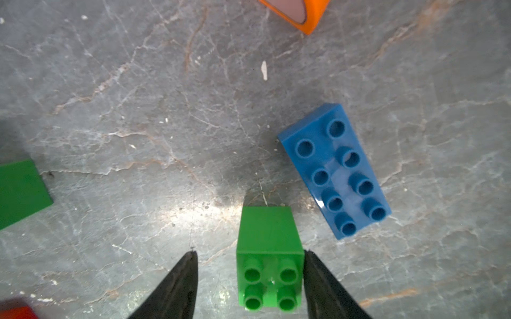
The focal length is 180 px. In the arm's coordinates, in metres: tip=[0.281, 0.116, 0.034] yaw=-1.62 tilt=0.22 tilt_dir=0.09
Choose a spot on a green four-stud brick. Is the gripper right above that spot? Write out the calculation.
Green four-stud brick: pixel (270, 248)
Where the gripper would land: (251, 261)
Offset right in the image ≈ 0.009 m
Offset up in the image ≈ 0.011 m
Image right, in the arm's axes = (cos(yaw), sin(yaw)) = (cos(-1.62), sin(-1.62)) = (-0.049, -0.999)
Image up, in the arm's axes = (-sin(yaw), cos(yaw)) = (0.999, -0.049)
Move = offset right * image right + offset up * image up = 0.009 * (-0.049, -0.999) + 0.011 * (0.999, -0.049) = (0.011, -0.010) m
Goal = tip + move = (0.281, 0.116) + (0.011, -0.010) = (0.292, 0.106) m
Length of the move = sqrt(0.011^2 + (-0.010)^2) = 0.015 m
Lined up (within 0.02 m)? 0.015 < 0.02, so yes
